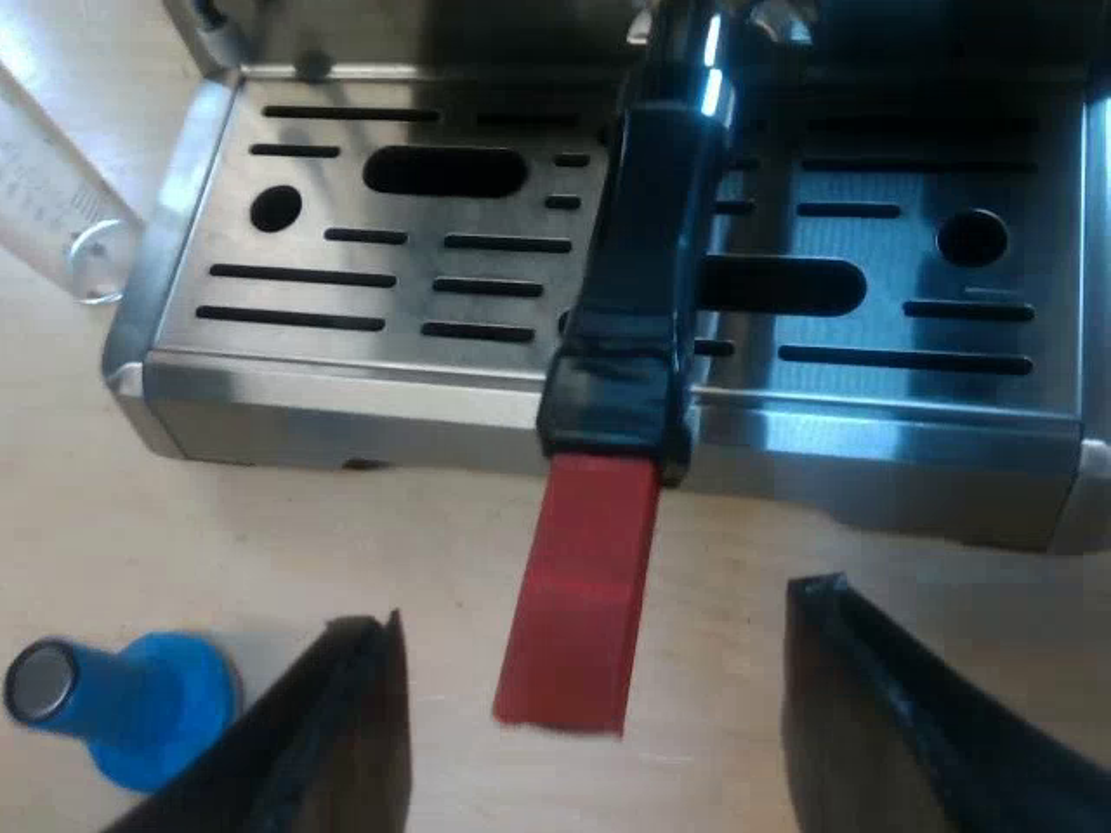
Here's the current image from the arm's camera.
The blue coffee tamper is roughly 7.0 cm across.
